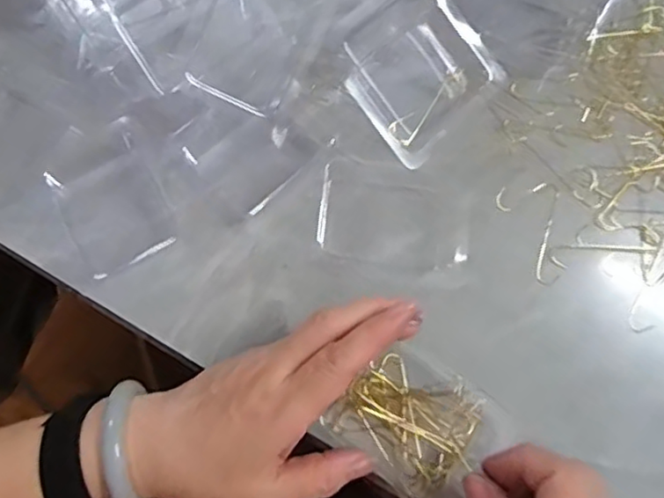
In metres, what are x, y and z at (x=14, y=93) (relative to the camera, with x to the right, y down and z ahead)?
(-0.217, -0.106, 0.403)

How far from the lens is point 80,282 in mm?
362

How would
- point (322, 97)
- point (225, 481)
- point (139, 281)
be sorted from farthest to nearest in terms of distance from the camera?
point (322, 97), point (139, 281), point (225, 481)

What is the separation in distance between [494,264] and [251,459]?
0.182 meters

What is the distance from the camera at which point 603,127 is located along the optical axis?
0.412m

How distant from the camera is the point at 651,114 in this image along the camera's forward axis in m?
0.416

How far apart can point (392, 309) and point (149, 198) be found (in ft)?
0.556

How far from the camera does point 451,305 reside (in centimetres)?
36.8

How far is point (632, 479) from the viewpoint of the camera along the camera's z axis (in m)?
0.362

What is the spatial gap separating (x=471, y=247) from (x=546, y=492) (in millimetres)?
150

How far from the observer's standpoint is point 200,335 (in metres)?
0.358

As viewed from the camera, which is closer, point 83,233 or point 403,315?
point 403,315

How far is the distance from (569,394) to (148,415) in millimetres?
229

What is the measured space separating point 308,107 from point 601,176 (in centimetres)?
18.5

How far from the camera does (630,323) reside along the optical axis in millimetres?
383

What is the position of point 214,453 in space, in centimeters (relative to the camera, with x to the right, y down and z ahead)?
(-5.5, 9.3, 28.8)

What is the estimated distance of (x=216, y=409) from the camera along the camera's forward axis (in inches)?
11.83

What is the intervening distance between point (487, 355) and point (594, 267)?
85 mm

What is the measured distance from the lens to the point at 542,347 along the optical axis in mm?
373

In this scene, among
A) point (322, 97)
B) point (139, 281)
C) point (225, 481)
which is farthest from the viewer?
point (322, 97)

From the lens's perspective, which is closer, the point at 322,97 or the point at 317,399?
the point at 317,399

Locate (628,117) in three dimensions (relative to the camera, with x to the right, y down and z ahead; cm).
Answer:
(18.4, -8.4, 41.5)
